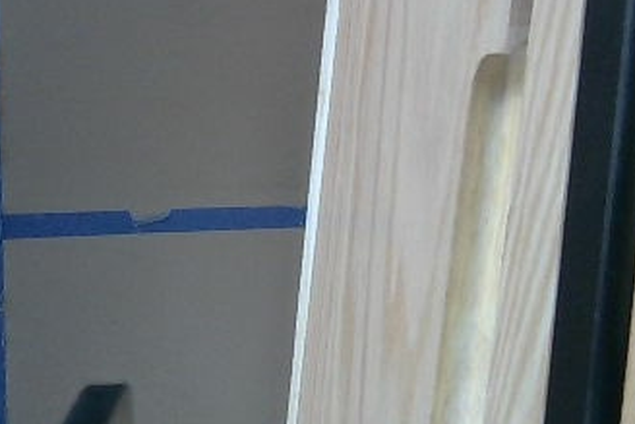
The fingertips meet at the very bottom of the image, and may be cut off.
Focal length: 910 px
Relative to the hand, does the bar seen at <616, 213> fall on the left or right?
Pretty sure it's right.
